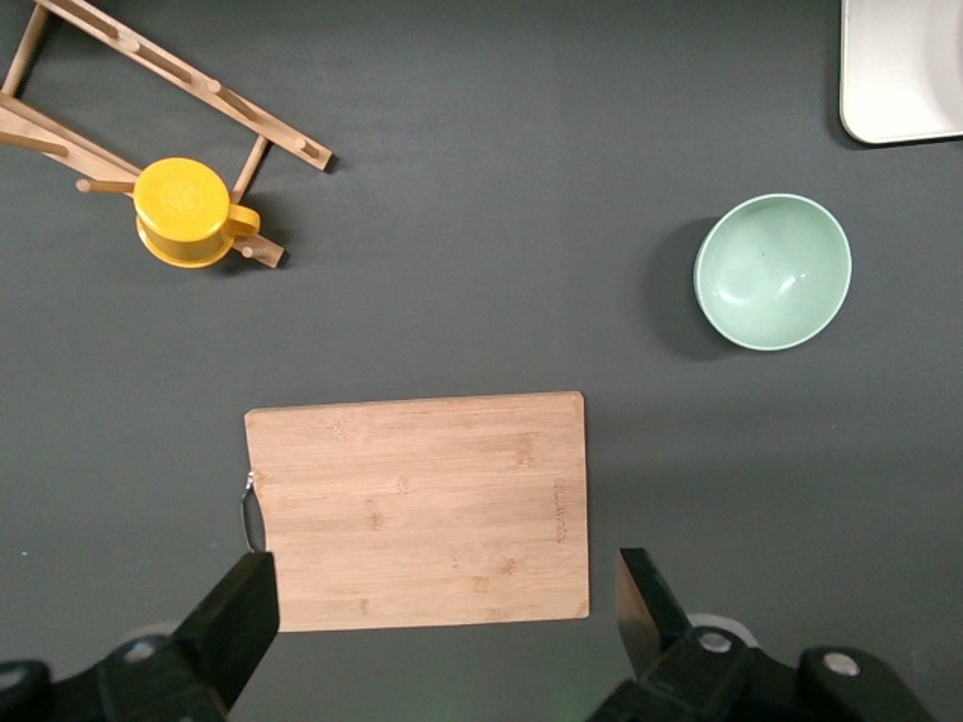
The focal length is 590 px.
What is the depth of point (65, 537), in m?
0.603
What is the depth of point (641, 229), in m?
0.548
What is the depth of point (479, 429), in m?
0.570
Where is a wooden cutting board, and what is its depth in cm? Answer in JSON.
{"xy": [429, 512], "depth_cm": 58.5}
